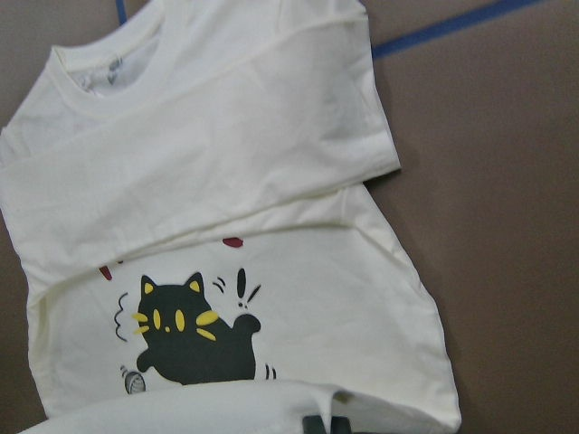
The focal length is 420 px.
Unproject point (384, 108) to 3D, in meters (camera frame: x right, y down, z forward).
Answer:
(0.072, -0.082, 0.321)

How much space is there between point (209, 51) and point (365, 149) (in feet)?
0.556

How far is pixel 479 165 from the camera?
295mm

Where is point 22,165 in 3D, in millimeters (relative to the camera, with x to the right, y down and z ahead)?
(-309, -58, 480)

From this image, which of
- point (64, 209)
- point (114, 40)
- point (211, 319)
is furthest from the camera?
point (64, 209)

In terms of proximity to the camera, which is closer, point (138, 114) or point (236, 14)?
point (236, 14)

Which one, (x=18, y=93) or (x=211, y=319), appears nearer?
(x=211, y=319)

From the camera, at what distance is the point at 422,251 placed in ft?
1.030

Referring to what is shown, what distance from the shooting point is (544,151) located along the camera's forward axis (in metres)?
0.277

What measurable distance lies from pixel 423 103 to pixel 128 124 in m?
0.276

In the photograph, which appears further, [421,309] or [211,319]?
[211,319]

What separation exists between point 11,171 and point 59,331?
197 millimetres

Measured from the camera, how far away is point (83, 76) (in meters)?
0.435

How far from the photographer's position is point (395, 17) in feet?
1.033

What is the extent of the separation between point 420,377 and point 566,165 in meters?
0.179

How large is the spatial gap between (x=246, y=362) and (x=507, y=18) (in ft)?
1.107

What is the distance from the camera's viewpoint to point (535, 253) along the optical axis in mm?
282

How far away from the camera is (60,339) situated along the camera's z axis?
18.82 inches

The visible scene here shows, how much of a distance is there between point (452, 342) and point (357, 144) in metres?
0.163

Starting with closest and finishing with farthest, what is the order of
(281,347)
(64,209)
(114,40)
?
(281,347) < (114,40) < (64,209)

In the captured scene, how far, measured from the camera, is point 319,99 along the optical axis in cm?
32.9

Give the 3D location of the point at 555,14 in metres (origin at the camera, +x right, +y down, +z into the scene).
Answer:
(0.173, -0.131, 0.271)

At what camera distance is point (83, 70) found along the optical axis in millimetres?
434
